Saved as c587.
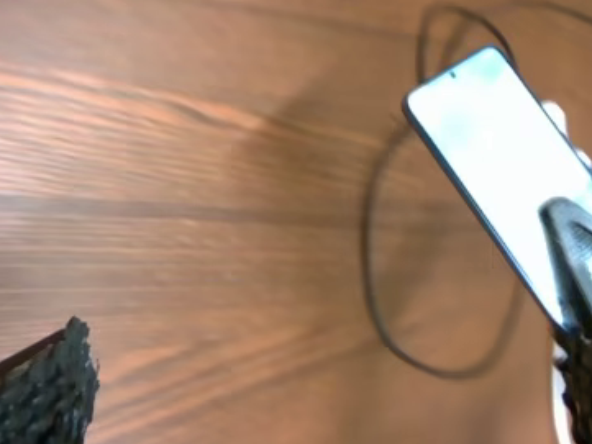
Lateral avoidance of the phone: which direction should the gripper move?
left
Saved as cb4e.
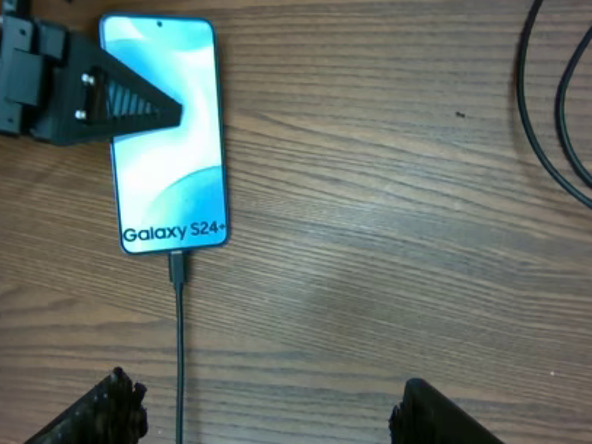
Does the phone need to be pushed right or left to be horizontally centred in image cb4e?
right
